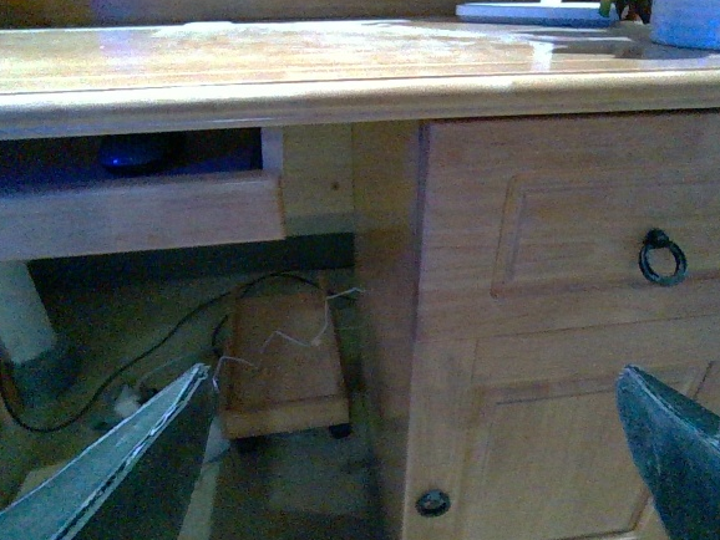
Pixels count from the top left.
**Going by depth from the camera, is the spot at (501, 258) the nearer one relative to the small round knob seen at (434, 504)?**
Yep

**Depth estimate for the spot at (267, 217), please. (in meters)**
0.356 meters

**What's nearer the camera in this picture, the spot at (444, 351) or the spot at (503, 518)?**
The spot at (444, 351)

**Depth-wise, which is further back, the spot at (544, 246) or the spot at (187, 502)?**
The spot at (544, 246)

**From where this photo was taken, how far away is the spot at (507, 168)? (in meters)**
0.356 meters

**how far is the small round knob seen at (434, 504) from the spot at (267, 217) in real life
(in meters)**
0.409 meters

